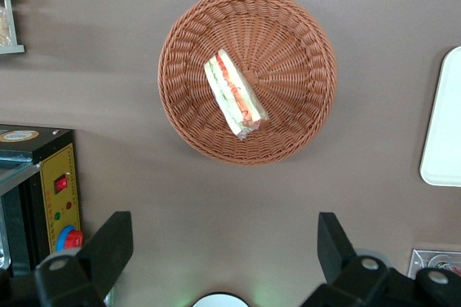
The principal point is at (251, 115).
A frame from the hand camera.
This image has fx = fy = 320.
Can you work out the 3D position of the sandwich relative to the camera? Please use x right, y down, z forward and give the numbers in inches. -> -0.9, -1.2, 19.2
